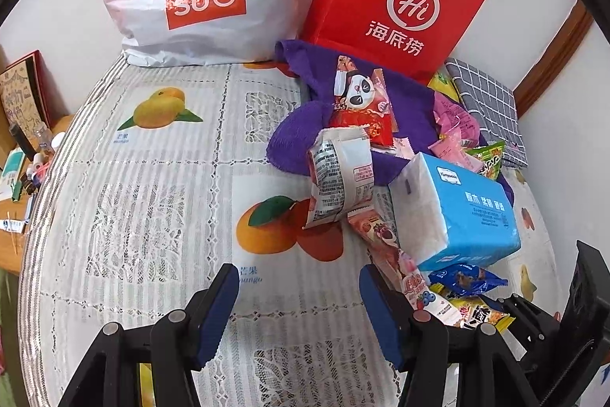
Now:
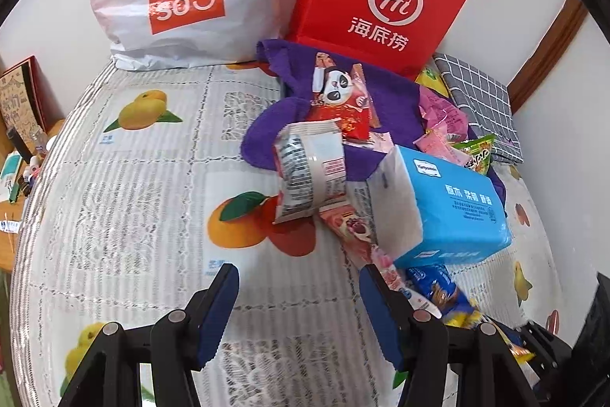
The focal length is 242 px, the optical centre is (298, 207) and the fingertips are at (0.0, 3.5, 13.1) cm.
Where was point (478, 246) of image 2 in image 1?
[492, 250]
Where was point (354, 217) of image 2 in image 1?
[380, 222]
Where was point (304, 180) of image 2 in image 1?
[335, 186]
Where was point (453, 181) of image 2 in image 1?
[471, 188]
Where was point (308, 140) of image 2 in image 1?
[340, 146]
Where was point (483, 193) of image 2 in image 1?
[497, 199]
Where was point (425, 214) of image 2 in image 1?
[449, 220]
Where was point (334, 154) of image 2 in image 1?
[363, 161]
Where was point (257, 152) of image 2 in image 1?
[284, 156]
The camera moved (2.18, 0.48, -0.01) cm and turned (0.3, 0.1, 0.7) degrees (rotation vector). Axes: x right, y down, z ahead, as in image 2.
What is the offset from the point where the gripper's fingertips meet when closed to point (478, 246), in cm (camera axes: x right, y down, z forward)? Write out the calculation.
Same point in image 1: (492, 250)
Lens distortion: too large to triangulate
Estimated depth ≈ 17.3 cm
Right of the camera ≈ 16.4 cm
Down from the camera ≈ 3.6 cm
Offset = (right, down, depth) - fingertips = (16.4, 3.6, 17.3) - (0.0, 3.5, 13.1) = (16.4, 0.1, 4.2) cm
Would the fingertips close on that exact spot? no
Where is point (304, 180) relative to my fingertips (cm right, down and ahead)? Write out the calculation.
Same point in image 1: (335, 186)
Lens distortion: small
Without the rotation = (335, 186) rotated by (-0.3, -0.1, -0.7) degrees = (334, 187)
Parallax in x = 334 - 304 = 30 px
Pixels from centre = 334 - 298 = 36 px
Depth = (focal length * move right - pixels from centre * move ahead) / parallax = (242 * 2.18 - 36 * (-0.01)) / 30 = (527.56 - (-0.36)) / 30 = 527.92 / 30 = 17.6 cm
Right of the camera = (x - centre x) * depth / focal length = (304 - 298) * 17.6 / 242 = 0.4 cm
Down from the camera = (y - centre y) * depth / focal length = (180 - 207) * 17.6 / 242 = -2.0 cm
Offset = (right, down, depth) - fingertips = (0.4, -2.0, 17.6) - (0.0, 3.5, 13.1) = (0.4, -5.5, 4.5) cm
Would the fingertips close on that exact spot? no
